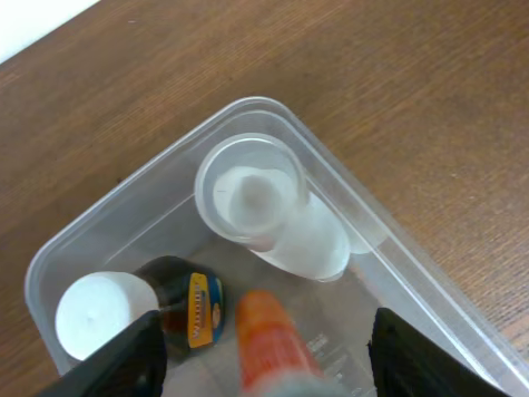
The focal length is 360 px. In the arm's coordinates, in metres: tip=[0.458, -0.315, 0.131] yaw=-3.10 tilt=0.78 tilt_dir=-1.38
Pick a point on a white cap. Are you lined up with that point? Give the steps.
White cap: at (110, 297)
Spot straight below the gripper: (302, 324)
Offset right in the image ≈ -0.059 m
Offset up in the image ≈ 0.009 m
Image right, in the arm's axes = (cos(yaw), sin(yaw)) = (cos(-3.10), sin(-3.10)) = (-0.999, -0.042)
Image up, in the arm's axes = (-sin(yaw), cos(yaw)) = (0.042, -0.999)
Move = offset right × image right + offset up × image up = -0.059 × (-0.999, -0.042) + 0.009 × (0.042, -0.999) = (0.059, -0.007) m
New position = tip + move = (0.458, -0.315) + (0.059, -0.007) = (0.517, -0.322) m
Length of the move = √(0.059² + (-0.007)²) = 0.059 m
Lined up (within 0.02 m)? 0.059 ≥ 0.02, so no
